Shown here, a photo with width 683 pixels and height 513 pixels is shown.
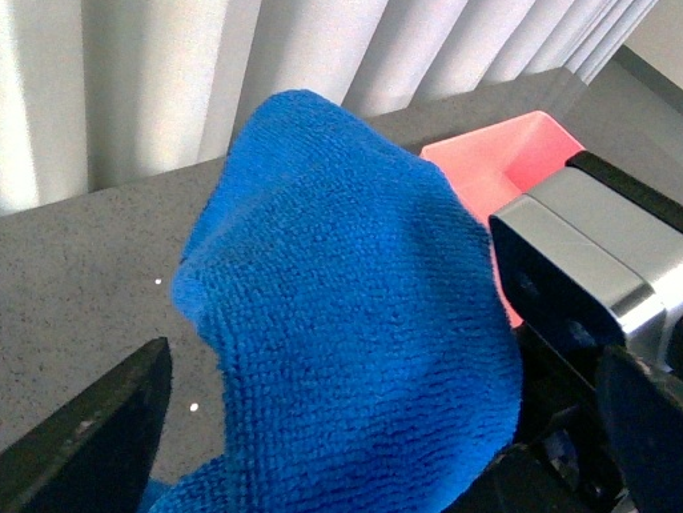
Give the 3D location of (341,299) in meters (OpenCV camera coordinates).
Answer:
(0.000, 0.009, 0.113)

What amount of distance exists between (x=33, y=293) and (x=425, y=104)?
571 millimetres

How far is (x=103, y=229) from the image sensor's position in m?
0.505

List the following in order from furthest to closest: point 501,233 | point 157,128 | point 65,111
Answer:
point 157,128, point 65,111, point 501,233

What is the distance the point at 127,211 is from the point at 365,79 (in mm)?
349

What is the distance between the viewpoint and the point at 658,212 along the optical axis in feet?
0.380

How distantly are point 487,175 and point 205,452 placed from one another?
52.6cm

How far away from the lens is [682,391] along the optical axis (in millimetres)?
85

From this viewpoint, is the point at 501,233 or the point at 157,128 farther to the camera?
the point at 157,128

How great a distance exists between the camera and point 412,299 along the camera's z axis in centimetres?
12.0

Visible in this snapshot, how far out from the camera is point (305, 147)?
14.9 centimetres

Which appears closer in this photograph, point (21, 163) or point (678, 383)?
point (678, 383)

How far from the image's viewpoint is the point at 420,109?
765 mm

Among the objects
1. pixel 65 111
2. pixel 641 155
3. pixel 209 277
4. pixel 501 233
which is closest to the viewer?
pixel 209 277

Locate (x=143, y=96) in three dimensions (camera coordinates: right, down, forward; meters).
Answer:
(-0.183, -0.148, 0.484)

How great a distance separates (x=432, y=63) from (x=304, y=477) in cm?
75.7

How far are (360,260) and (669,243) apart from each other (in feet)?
0.214

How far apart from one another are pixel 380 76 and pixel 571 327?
617mm

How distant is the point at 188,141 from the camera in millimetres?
539

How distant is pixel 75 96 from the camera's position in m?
0.431

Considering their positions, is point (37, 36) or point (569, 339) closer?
point (569, 339)

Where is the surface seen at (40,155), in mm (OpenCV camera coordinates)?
(-254, -85, 441)

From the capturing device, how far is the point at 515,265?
0.129 m
